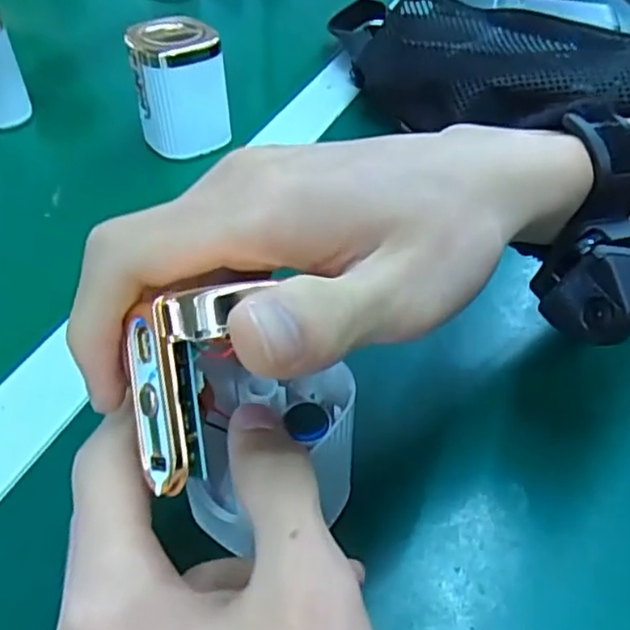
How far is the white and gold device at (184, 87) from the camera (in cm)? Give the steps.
Endpoints: (167, 17), (195, 158)
Actual size ≈ 9.6 cm
Size in pixels = √((195 - 167)² + (158 - 17)²) = 144 px
Focal length ≈ 650 px
Depth = focal length · actual size / size in pixels = 650 · 9.6 / 144 = 43.3 cm
